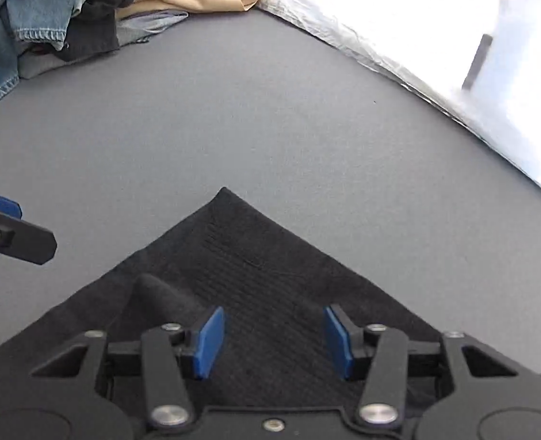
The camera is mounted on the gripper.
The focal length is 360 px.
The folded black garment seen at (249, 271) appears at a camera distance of 229 millimetres.
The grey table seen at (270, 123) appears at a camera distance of 323 millimetres.
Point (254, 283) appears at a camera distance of 224 millimetres.
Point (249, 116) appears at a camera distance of 331 millimetres.
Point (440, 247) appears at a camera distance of 232 millimetres.
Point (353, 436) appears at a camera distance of 50 millimetres.
